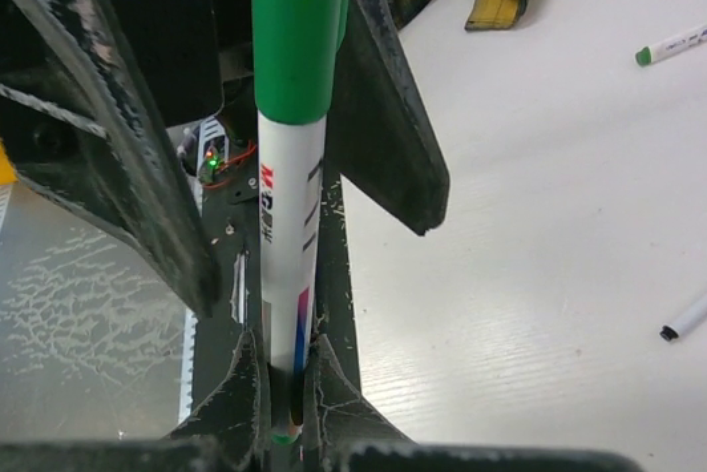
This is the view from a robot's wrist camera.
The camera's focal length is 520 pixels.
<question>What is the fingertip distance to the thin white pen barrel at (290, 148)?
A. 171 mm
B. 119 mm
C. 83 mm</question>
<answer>C</answer>
